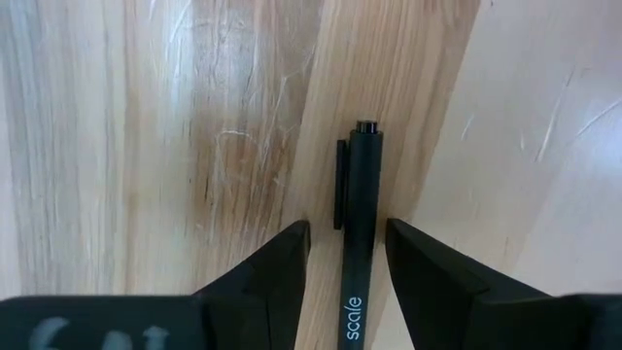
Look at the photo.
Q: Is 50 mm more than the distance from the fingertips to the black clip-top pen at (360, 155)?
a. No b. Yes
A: b. Yes
